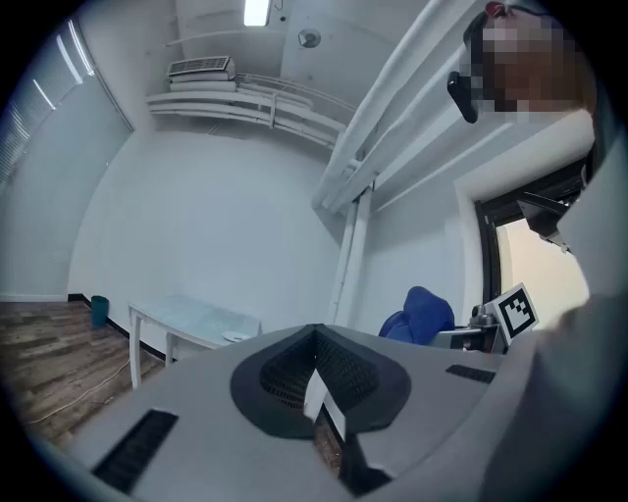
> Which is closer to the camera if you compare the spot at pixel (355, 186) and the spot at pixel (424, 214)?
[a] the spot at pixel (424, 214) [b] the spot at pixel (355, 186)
[a]
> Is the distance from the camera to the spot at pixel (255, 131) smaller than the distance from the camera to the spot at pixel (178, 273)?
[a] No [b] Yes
[a]
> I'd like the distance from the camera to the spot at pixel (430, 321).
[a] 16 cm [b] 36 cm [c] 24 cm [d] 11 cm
[a]
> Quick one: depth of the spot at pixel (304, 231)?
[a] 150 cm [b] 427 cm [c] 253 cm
[a]
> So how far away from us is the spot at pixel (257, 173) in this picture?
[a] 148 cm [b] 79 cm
[a]
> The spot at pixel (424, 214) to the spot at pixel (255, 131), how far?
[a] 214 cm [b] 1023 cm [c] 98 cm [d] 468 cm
[a]
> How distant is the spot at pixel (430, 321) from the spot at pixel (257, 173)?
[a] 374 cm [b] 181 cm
[b]
